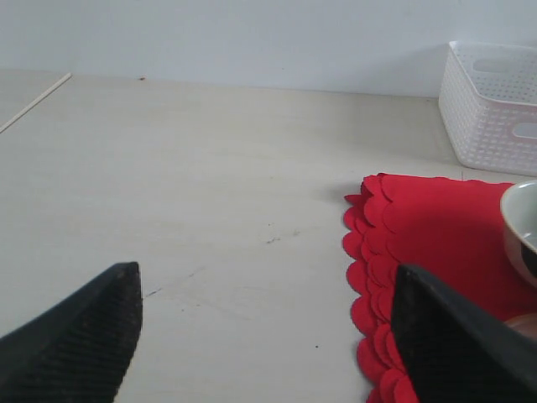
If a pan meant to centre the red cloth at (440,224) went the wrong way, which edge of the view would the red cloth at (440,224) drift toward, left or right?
Right.
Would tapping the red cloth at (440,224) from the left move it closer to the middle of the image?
No.
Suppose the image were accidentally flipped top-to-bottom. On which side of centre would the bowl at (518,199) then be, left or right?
Right.
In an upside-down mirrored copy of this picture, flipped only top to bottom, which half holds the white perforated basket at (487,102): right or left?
Right.
